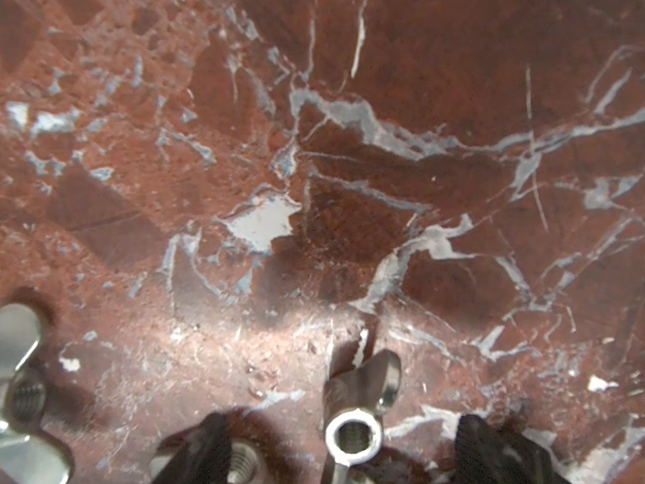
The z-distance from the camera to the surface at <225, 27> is 96 mm.
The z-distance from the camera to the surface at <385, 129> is 102 mm.
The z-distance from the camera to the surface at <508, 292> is 115 mm.
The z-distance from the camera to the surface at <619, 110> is 97 mm.
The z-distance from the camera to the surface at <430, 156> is 103 mm.
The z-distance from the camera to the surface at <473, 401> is 127 mm.
